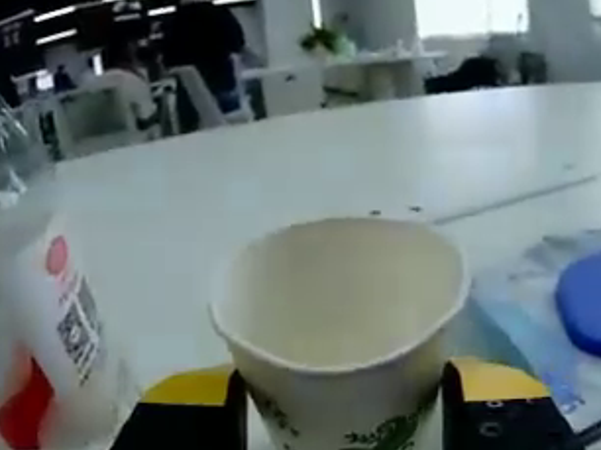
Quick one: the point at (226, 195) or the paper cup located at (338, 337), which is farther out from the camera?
point at (226, 195)

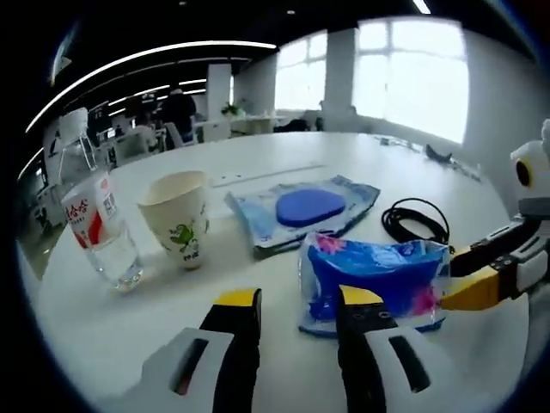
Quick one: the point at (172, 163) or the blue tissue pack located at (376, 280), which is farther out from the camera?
point at (172, 163)

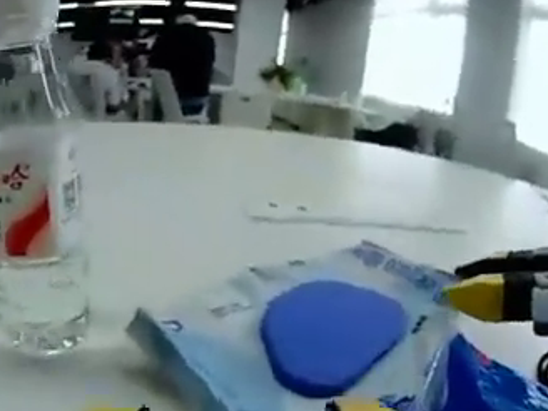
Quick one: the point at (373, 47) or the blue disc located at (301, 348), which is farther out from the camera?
point at (373, 47)

